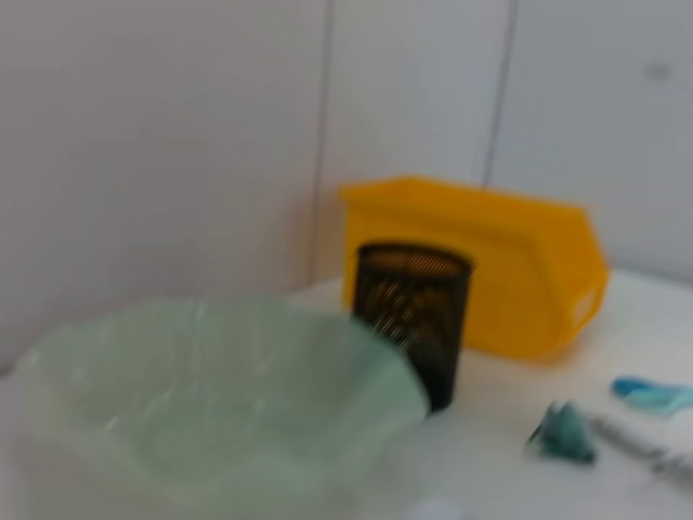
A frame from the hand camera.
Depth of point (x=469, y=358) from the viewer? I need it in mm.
I'd estimate 554 mm.
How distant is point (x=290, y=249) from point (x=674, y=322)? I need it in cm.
Straight line: 41.0 cm.
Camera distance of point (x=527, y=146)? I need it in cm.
Close to 94.1 cm.
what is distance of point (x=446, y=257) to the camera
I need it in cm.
Its depth is about 48.2 cm.
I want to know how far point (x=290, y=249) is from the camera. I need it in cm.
64.8 cm from the camera.
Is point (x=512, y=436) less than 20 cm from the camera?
No
